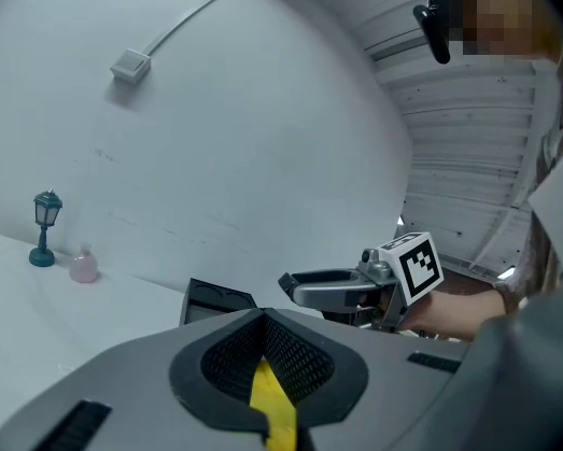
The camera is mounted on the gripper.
Quick check: how far is the spot at (226, 175) from the spot at (180, 300) in meters?
0.421
I want the one farther from the camera, the spot at (163, 325) or the spot at (276, 221).
spot at (276, 221)
For this image, determine the depth of the spot at (226, 175). Use meters.
0.489
Which of the spot at (343, 252) and the spot at (180, 300) is the camera farther from?
spot at (343, 252)
How far from the camera would you say the spot at (205, 132) is in meters?
0.423
Please estimate how far the spot at (163, 325) lies from the spot at (205, 132). Use meters.
0.545
